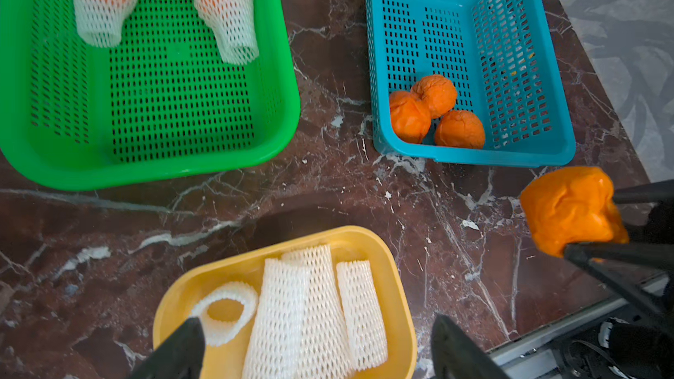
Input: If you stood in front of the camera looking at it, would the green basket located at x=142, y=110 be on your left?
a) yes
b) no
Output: b) no
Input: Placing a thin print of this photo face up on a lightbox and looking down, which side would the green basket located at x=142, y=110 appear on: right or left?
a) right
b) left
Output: b) left
